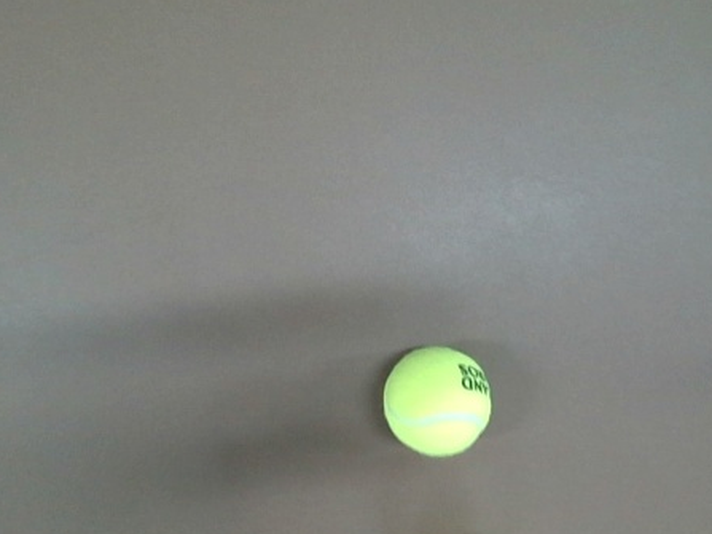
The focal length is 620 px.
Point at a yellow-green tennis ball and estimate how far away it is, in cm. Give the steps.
Pixel: (437, 397)
Opposite edges: (407, 445), (467, 355)
Span in the image = √((467 − 407)² + (445 − 355)²) = 108 px
Actual span ≈ 6.7 cm
Depth = focal length × actual span ÷ span in the image = 620 × 6.7 ÷ 108 = 38.5 cm
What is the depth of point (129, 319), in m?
0.42
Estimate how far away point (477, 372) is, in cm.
38.5
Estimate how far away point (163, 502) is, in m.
0.43
